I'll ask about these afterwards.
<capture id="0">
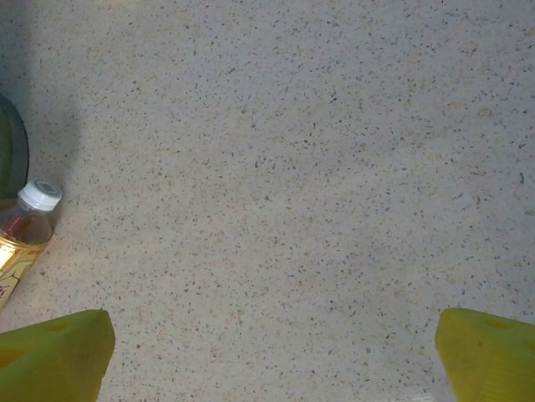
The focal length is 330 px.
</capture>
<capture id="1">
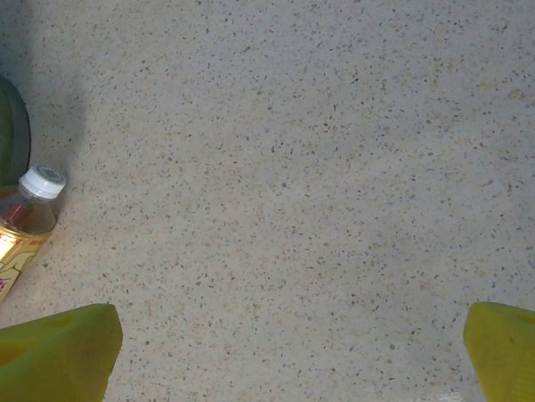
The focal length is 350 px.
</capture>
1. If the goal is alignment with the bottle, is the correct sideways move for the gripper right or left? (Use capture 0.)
left
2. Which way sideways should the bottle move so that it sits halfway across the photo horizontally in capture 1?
right
